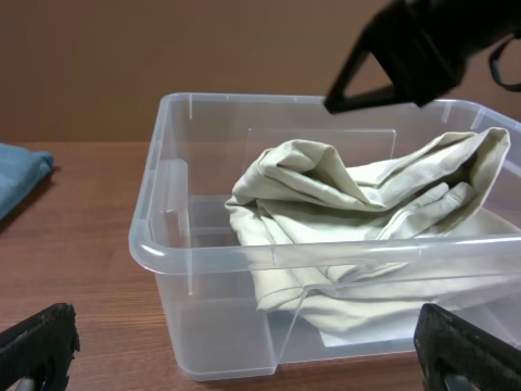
What's the approach-axis offset to the container near (233, 341) from the fingertips in cm? Tell me briefly.
8.6 cm forward.
How do I reposition the tool tip sideways and up or down so it's aimed at the container near (233, 341) in cm? Answer in a sentence.
Correction is 0.9 cm to the left and 10.5 cm down.
